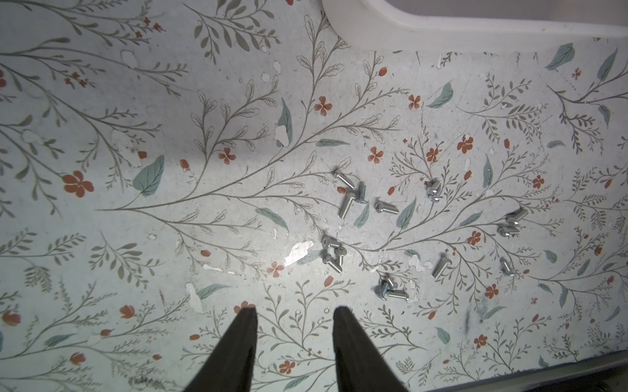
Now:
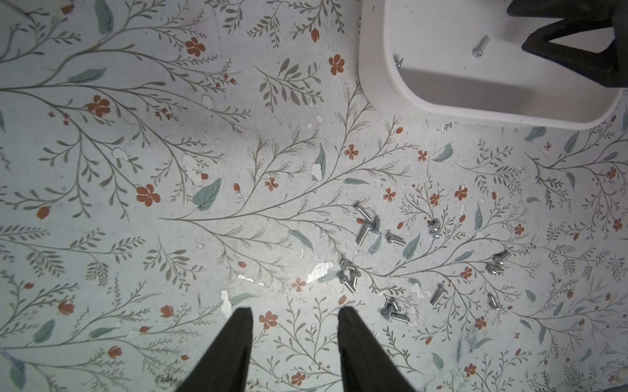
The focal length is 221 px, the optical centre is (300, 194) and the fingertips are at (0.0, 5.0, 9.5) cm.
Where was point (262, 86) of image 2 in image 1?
[196, 29]
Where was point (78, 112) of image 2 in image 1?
out of view
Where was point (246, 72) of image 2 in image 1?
[173, 13]
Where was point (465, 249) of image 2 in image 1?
[472, 210]
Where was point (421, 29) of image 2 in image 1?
out of view
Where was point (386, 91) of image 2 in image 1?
[360, 16]
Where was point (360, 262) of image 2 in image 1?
[345, 238]
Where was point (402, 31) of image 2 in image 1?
out of view
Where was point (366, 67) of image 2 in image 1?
out of view
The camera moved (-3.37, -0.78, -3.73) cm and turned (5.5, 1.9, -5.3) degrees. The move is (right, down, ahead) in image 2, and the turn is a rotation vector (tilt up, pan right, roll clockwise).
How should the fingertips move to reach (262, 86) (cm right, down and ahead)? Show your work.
Match in image 1: (196, 29)
Lens distortion: small
Corrected for the turn = (196, 29) rotated by (-5.5, -1.9, 5.3) degrees = (208, 49)
Parallax in x = 208 - 262 = -54 px
Pixels from centre = 208 - 300 = -92 px
Depth = (focal length * move right - pixels from centre * move ahead) / parallax = (221 * (-3.37) - (-92) * (-3.73)) / (-54) = (-744.77 - 343.16) / (-54) = -1087.93 / (-54) = 20.1 cm
Right of the camera ≈ -3.5 cm
Down from the camera ≈ -9.3 cm
From the fingertips = (right, down, depth) - fingertips = (-3.5, -9.3, 20.1) - (0.0, 5.0, 9.5) = (-3.5, -14.3, 10.6) cm
Is that point where the fingertips would close? no
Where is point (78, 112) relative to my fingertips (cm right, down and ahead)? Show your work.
Match in image 1: out of view, so can't triangulate
Depth by eye ≈ 17.6 cm
Right of the camera ≈ -17.7 cm
Down from the camera ≈ -6.2 cm
From the fingertips = (right, down, depth) - fingertips = (-17.7, -6.2, 17.6) - (0.0, 5.0, 9.5) = (-17.7, -11.2, 8.1) cm
Is that point where the fingertips would close? no
